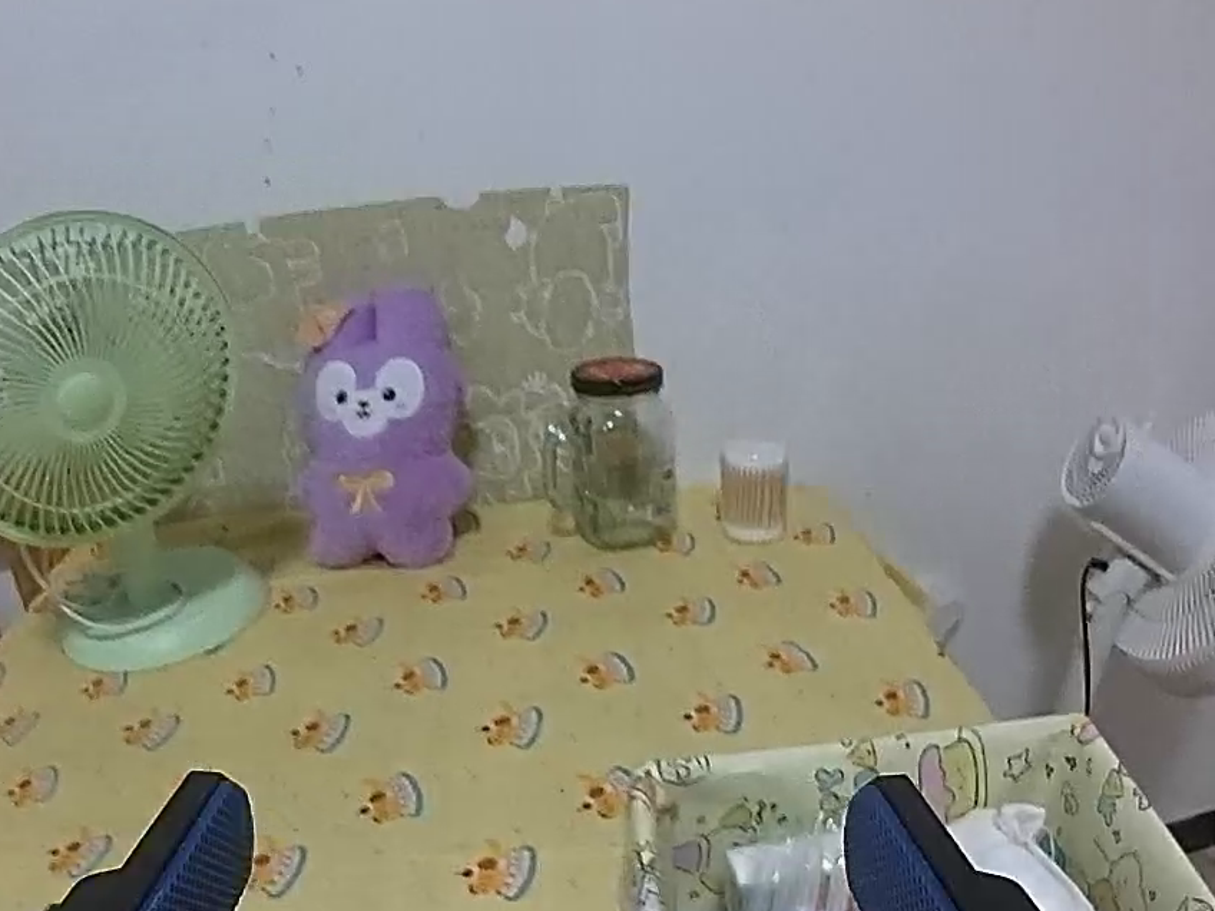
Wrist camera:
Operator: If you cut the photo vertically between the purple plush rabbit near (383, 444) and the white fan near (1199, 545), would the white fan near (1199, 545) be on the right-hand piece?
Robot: yes
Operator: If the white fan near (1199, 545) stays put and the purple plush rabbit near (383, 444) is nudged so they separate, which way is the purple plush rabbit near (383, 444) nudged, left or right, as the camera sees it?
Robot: left
